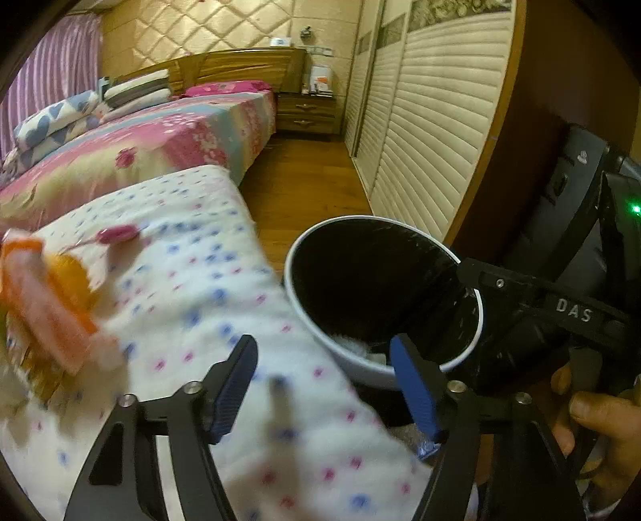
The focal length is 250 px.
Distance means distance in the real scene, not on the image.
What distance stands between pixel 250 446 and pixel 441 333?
0.235 metres

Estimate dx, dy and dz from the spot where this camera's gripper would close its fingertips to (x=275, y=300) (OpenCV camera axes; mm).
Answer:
(-33, -17, 37)

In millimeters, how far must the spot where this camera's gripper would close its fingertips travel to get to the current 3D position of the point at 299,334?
28

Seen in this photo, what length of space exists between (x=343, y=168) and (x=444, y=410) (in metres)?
1.720

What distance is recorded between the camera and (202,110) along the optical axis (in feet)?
2.311

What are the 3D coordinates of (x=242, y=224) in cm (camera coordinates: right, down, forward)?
(-7.9, -4.8, 22.5)

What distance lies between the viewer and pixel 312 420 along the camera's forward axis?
0.115m

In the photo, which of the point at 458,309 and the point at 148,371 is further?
the point at 458,309

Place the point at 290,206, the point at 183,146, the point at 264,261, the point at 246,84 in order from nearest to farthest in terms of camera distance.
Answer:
1. the point at 264,261
2. the point at 183,146
3. the point at 290,206
4. the point at 246,84

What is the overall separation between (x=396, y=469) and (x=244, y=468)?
0.257ft

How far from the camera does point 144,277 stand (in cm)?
16.3

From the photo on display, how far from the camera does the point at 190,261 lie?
7.12 inches

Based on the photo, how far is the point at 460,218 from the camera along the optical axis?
45.6cm

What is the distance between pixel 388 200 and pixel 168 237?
0.955 meters

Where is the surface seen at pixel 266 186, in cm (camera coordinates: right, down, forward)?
(-31.5, -47.9, 126.2)

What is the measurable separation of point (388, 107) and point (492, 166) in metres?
0.844

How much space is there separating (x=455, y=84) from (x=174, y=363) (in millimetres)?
773

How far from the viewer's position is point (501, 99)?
272 millimetres

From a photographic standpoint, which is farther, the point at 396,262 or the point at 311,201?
the point at 311,201

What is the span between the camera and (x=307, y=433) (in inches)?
4.29

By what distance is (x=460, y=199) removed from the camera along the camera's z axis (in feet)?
1.612

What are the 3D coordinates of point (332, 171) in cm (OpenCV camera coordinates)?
(5.2, -67.6, 152.4)

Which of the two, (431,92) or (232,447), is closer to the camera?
(232,447)

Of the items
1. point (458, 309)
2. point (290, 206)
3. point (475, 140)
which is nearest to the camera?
point (458, 309)

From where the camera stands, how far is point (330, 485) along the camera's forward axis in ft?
0.292

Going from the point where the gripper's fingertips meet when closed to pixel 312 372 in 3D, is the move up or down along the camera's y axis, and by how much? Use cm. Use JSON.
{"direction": "down", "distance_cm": 2.1}

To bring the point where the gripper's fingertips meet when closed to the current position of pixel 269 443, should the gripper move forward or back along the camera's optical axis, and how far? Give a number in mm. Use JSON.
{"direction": "back", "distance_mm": 28}
